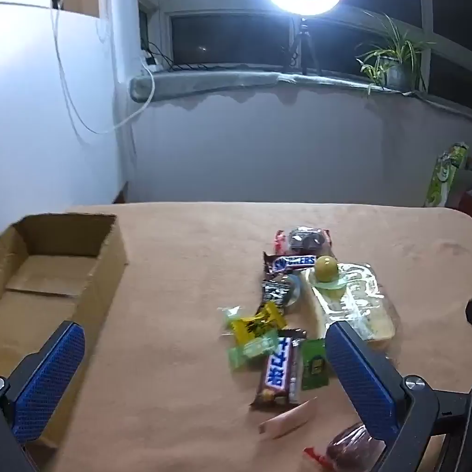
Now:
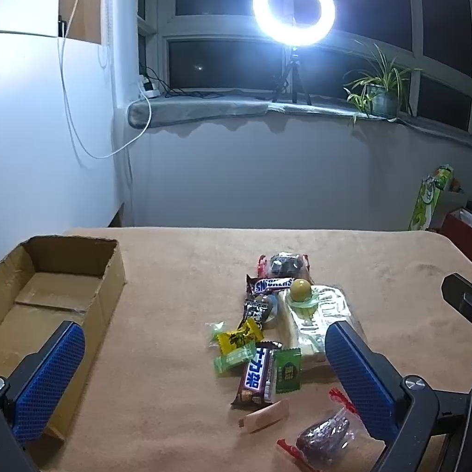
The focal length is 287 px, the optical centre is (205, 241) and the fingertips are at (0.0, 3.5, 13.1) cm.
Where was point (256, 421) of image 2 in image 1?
[280, 425]
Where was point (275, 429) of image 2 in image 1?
[301, 434]
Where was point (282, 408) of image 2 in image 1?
[310, 409]
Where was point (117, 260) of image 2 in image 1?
[116, 238]
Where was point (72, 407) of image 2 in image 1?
[68, 407]
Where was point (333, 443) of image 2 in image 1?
[370, 452]
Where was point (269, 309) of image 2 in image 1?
[291, 291]
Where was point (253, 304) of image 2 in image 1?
[272, 285]
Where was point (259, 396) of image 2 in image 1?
[283, 395]
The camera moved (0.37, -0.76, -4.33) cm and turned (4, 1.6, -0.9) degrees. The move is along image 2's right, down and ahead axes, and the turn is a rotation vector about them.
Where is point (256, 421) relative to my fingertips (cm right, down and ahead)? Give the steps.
In image 1: (280, 425)
Lens distortion: noticeable, but triangulation still works here
With the camera's turn undone = (280, 425) rotated by (-4, -1.6, 0.9) degrees = (272, 454)
Disparity in y = 454 - 421 = 33 px
Pixels from centre = 454 - 241 = 213 px
Depth = (focal length * move down - pixels from centre * move ahead) / disparity = (287 * (-0.76) - 213 * (-4.33)) / 33 = (-218.12 - (-922.29)) / 33 = 704.17 / 33 = 21.3 cm
Right of the camera ≈ 4.5 cm
Down from the camera ≈ 15.7 cm
From the fingertips = (right, down, depth) - fingertips = (4.5, 15.7, 21.3) - (0.0, 3.5, 13.1) = (4.5, 12.2, 8.2) cm
Would the fingertips close on that exact spot? no
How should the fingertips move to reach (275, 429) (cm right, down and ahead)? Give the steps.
In image 1: (301, 434)
Lens distortion: noticeable, but triangulation still works here
With the camera's turn undone = (301, 434) rotated by (-4, -1.6, 0.9) degrees = (294, 464)
Disparity in y = 464 - 429 = 35 px
Pixels from centre = 464 - 241 = 223 px
Depth = (focal length * move down - pixels from centre * move ahead) / disparity = (287 * (-0.76) - 223 * (-4.33)) / 35 = (-218.12 - (-965.59)) / 35 = 747.47 / 35 = 21.4 cm
Right of the camera ≈ 6.4 cm
Down from the camera ≈ 17.1 cm
From the fingertips = (right, down, depth) - fingertips = (6.4, 17.1, 21.4) - (0.0, 3.5, 13.1) = (6.4, 13.6, 8.3) cm
Would the fingertips close on that exact spot? no
